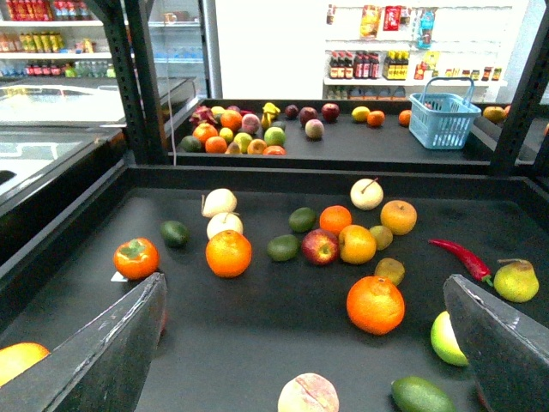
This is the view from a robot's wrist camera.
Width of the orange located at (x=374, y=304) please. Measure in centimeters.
approximately 10.0 cm
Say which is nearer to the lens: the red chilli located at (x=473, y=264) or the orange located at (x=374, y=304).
the orange
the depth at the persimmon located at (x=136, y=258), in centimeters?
approximately 70.2 cm
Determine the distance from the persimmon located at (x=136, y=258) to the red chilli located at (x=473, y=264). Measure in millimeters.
approximately 719 mm
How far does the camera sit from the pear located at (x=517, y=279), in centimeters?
approximately 65.8 cm
